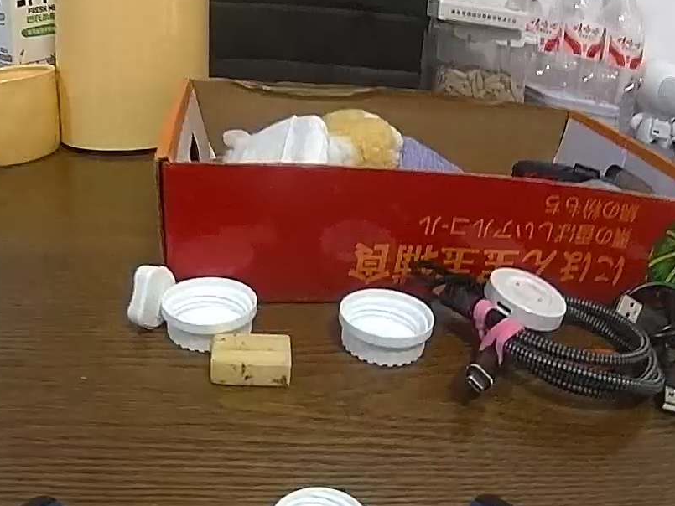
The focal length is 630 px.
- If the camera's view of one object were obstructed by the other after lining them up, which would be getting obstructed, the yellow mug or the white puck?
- the yellow mug
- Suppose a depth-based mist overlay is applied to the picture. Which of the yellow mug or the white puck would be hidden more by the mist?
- the yellow mug
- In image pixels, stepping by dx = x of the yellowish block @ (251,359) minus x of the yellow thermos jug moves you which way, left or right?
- right
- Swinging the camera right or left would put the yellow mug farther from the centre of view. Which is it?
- right
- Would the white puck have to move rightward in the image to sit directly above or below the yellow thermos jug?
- no
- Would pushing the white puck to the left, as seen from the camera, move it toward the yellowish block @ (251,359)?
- yes
